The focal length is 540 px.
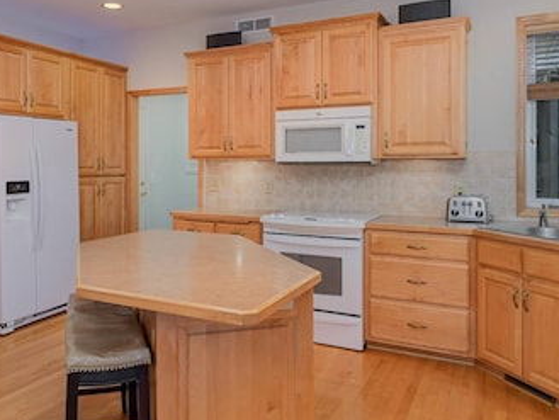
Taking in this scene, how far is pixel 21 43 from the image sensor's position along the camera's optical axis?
3.93m

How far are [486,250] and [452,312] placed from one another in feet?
1.54

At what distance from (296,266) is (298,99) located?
2242mm

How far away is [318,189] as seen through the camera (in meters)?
4.53

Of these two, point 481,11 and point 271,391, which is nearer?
point 271,391

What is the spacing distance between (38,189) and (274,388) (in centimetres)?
290

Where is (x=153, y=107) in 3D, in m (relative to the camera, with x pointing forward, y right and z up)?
(5.59, -1.36, 1.10)

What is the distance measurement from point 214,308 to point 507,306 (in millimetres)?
2319

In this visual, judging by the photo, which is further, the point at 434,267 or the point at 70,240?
the point at 70,240

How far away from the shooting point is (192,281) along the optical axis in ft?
6.14

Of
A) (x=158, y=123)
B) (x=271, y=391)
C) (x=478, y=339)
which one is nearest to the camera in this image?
(x=271, y=391)

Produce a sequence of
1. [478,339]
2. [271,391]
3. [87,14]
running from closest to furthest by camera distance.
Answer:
1. [271,391]
2. [478,339]
3. [87,14]

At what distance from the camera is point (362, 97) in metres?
3.98

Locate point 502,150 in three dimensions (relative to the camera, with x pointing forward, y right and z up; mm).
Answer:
(4030, 1543, 433)

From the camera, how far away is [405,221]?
3.88m

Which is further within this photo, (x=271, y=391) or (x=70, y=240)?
(x=70, y=240)

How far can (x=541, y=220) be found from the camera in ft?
11.9

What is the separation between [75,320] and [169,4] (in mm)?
3017

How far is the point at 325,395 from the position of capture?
315cm

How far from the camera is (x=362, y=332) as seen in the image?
3870mm

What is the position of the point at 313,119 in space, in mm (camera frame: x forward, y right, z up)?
(4108, 241, 689)

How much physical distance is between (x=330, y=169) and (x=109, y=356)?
2.98 m

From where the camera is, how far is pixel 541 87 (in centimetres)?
392
